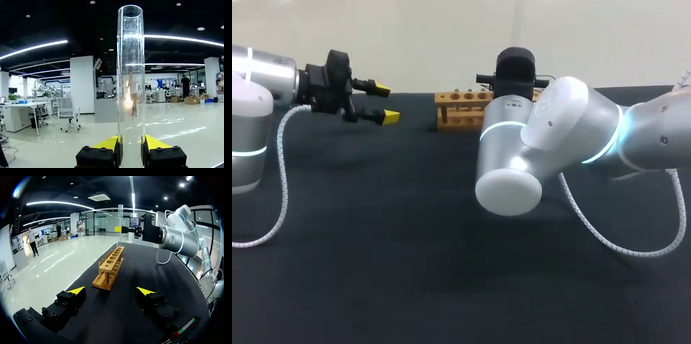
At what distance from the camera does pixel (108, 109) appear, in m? 3.73 m
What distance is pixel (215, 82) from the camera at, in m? 4.57 m
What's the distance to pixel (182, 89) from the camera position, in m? 5.14 m
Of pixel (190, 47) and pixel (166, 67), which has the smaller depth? pixel (190, 47)
